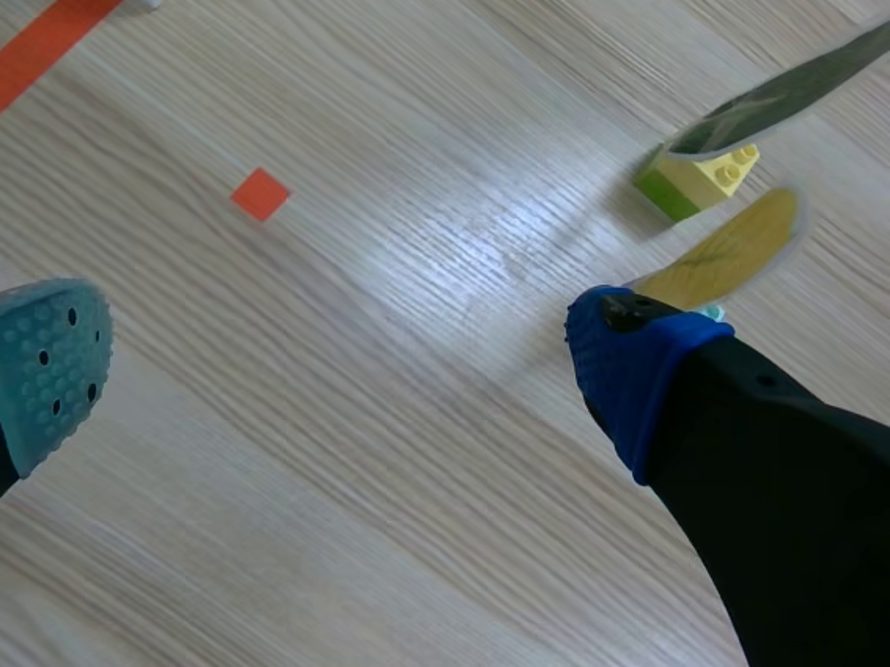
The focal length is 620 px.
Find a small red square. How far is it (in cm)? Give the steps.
Pixel: (258, 195)
Endpoints: (245, 211), (275, 179)
Size in pixels = √((275 − 245)² + (211 − 179)²) = 44 px
True size ≈ 2.1 cm
Depth = focal length × true size ÷ size in pixels = 620 × 2.1 ÷ 44 = 29.6 cm
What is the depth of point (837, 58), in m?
0.233
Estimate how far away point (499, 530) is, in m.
0.281
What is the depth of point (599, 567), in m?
0.289
